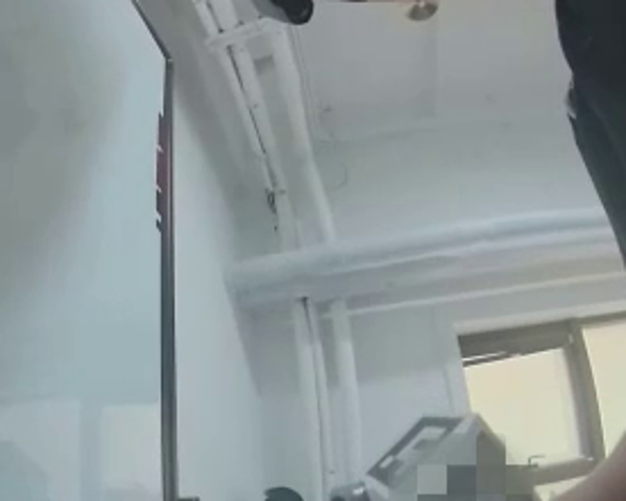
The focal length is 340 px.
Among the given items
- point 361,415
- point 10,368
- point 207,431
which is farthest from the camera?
point 361,415

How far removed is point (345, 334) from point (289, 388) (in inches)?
17.56

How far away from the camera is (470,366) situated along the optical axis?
209.0cm

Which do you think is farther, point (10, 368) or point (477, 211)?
point (477, 211)

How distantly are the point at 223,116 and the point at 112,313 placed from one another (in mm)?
2194

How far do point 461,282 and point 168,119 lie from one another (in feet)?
6.663

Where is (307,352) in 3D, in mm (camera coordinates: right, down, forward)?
(-14, 533, 1807)

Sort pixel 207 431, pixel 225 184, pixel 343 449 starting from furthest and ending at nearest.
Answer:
1. pixel 225 184
2. pixel 343 449
3. pixel 207 431

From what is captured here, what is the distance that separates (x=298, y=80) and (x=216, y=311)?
3.827ft

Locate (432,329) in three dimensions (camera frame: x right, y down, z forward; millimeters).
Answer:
(705, 427, 2038)

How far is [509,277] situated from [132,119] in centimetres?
228.4

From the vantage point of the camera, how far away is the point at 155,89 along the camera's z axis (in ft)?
1.276

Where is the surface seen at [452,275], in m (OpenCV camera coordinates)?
(0.725, 0.104, 1.869)

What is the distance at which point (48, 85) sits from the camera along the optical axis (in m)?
0.176

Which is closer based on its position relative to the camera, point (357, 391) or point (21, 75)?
point (21, 75)

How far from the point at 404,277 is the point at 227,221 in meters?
0.989

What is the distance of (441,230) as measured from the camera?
1715 mm

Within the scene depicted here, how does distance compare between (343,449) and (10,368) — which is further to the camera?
(343,449)

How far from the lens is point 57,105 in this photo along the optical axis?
0.182 m

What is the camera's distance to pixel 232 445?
4.102 ft

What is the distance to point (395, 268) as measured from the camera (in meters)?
1.770

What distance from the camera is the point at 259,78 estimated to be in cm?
181.9

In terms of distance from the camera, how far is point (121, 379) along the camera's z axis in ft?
0.578
